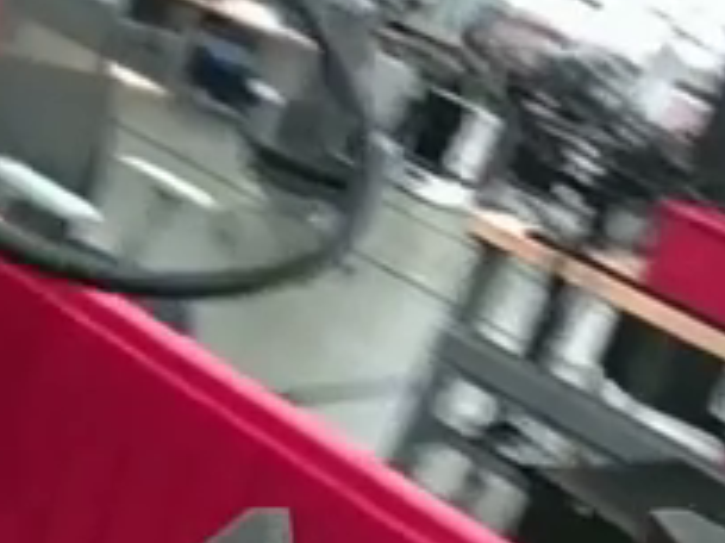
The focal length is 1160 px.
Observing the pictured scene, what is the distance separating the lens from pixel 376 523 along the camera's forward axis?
415 mm

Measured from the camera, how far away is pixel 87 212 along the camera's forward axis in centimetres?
218.2

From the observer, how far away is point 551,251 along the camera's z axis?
8.483 feet

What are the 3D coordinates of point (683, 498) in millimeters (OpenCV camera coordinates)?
(606, 431, 2160)

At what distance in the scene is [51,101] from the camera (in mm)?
2433

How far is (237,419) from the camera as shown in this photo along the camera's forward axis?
0.45 meters

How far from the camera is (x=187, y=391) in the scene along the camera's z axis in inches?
17.92

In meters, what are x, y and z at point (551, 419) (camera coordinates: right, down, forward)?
(0.431, 0.342, 2.630)

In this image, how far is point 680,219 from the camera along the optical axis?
98.27 inches

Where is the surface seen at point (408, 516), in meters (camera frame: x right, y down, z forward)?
(0.016, 0.089, 0.413)

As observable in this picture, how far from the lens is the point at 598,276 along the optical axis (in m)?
2.54

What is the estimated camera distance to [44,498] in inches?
19.20
